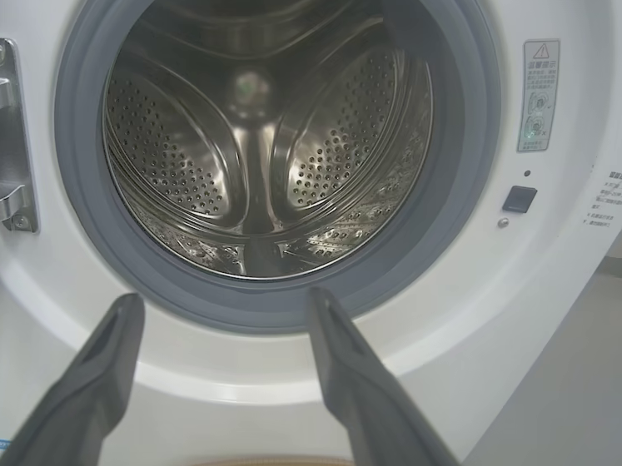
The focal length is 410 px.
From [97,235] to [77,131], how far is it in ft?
0.266

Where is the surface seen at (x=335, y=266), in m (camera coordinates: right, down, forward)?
(0.022, 0.033, 0.416)

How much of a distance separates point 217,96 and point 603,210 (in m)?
0.441

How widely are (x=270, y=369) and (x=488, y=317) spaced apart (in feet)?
0.679

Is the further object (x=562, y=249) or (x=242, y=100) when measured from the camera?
(x=242, y=100)

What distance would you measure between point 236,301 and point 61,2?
0.270 metres

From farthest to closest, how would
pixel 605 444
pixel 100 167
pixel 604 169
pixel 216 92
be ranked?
pixel 605 444 > pixel 216 92 > pixel 604 169 > pixel 100 167

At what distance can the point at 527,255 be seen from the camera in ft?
1.267

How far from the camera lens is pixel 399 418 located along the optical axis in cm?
8.5

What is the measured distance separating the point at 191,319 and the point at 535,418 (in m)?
0.687

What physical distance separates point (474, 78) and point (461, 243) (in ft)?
0.453

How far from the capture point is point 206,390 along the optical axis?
1.312 feet

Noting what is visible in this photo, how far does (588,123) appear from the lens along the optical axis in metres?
0.327

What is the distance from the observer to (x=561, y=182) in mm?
355

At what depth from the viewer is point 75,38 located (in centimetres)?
22.3

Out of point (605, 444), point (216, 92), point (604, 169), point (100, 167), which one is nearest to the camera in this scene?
point (100, 167)

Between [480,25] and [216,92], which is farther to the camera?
[216,92]

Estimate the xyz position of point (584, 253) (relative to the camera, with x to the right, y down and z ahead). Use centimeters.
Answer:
(22.4, 1.7, 38.5)

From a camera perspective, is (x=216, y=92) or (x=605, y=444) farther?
(x=605, y=444)

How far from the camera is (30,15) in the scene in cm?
21.4

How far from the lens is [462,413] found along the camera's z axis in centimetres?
47.7

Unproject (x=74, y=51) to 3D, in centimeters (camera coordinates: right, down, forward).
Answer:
(-14.0, -11.0, 22.6)

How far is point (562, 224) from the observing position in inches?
14.39
